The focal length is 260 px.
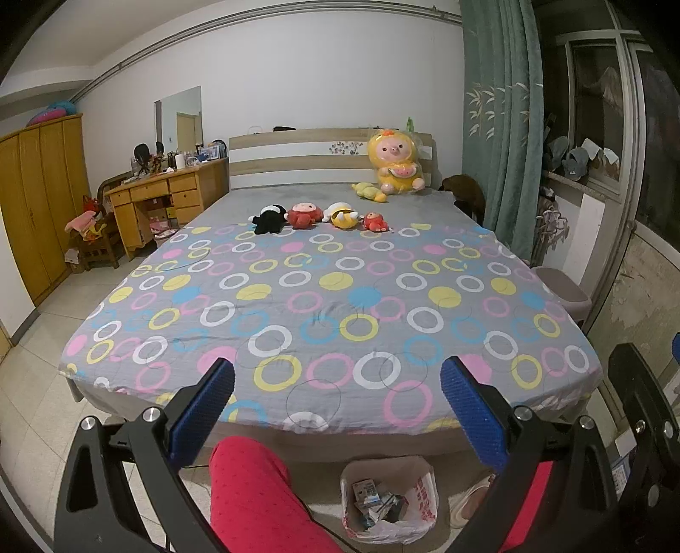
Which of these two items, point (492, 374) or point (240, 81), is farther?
point (240, 81)

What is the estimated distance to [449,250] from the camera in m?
1.061

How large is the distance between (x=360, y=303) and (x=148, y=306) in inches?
28.60

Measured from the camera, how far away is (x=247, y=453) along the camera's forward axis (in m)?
0.360

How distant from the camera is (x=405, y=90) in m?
1.728

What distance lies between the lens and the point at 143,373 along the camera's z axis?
1.638 ft

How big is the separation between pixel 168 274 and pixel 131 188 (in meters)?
1.614

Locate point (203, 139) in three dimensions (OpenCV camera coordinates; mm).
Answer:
(-1284, -1398, 1965)

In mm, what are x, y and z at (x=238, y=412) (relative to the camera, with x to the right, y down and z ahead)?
(-201, 255, 453)

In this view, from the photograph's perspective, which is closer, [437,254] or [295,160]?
[437,254]

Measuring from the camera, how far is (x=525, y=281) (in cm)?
83.2

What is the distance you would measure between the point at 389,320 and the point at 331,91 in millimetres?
2068

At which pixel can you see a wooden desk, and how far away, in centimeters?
(170, 200), 194.9 centimeters

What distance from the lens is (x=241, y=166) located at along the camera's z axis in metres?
2.071

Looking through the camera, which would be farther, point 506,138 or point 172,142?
point 172,142

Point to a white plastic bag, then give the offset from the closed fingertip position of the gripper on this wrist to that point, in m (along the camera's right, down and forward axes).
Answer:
(389, 498), offset (0.156, 0.610, 0.457)

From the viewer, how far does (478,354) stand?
57.0cm

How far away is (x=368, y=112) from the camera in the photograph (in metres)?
1.873

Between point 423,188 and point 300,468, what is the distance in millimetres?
2099

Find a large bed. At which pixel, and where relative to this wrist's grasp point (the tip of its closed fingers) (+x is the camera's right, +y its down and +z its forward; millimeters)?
(332,298), offset (-18, 3, 653)
